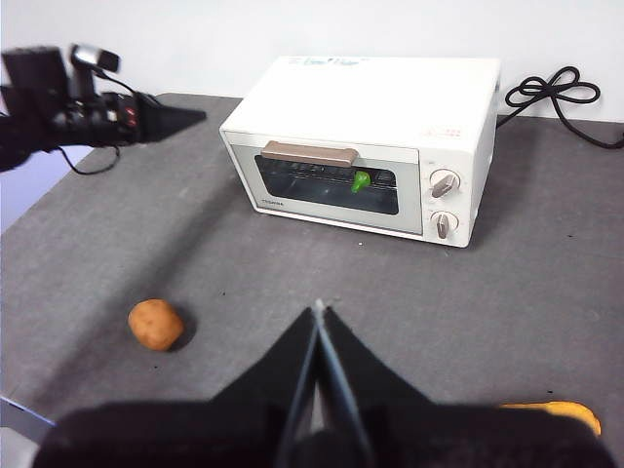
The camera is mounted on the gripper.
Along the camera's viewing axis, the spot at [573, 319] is 56.0 centimetres out.
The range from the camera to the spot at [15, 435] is 59.5 centimetres.
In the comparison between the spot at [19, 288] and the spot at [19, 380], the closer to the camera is the spot at [19, 380].
